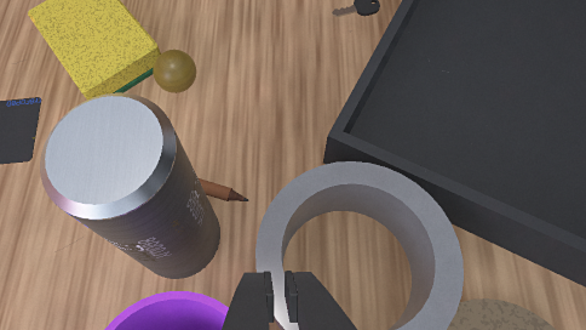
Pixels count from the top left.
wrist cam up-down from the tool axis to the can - 1.3 inches up
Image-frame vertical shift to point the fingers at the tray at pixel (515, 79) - up
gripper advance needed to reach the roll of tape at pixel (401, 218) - 3.9 inches
